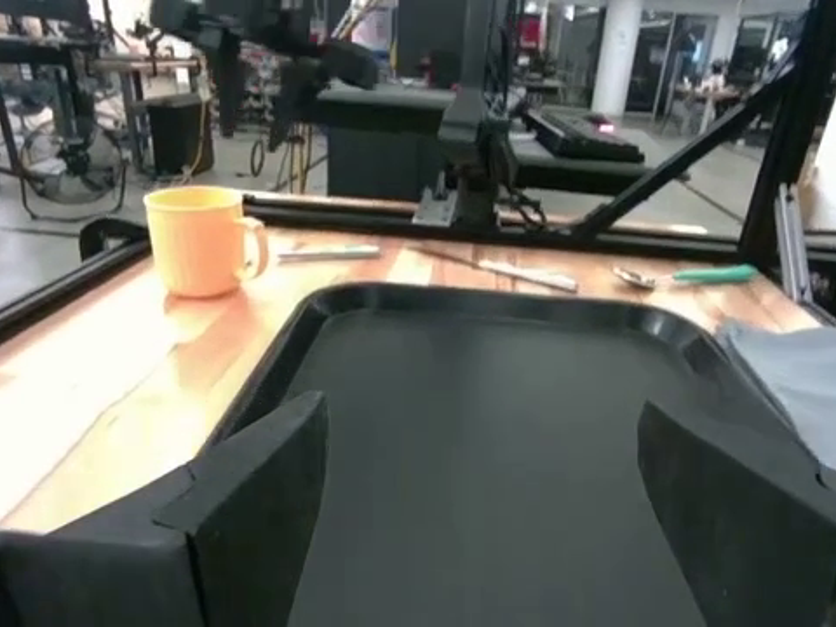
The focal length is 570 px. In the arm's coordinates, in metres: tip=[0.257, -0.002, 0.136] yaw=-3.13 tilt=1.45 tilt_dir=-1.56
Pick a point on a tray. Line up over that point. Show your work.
Tray: at (481, 401)
Going straight down, the gripper lands: below the image
Error right in the image ≈ 0.031 m
Error up in the image ≈ 0.242 m
Image right, in the arm's axes = (cos(yaw), sin(yaw)) = (cos(-3.13), sin(-3.13)) = (-1.000, -0.012)
Image up, in the arm's axes = (-sin(yaw), cos(yaw)) = (0.012, -1.000)
Move = error right * image right + error up * image up = 0.031 * (-1.000, -0.012) + 0.242 * (0.012, -1.000) = (-0.028, -0.242) m
Goal = tip + move = (0.257, -0.002) + (-0.028, -0.242) = (0.229, -0.244) m
Distance to move = sqrt((-0.028)^2 + (-0.242)^2) = 0.244 m
Lined up before the move (within 0.02 m)? 0.244 >= 0.02, so no
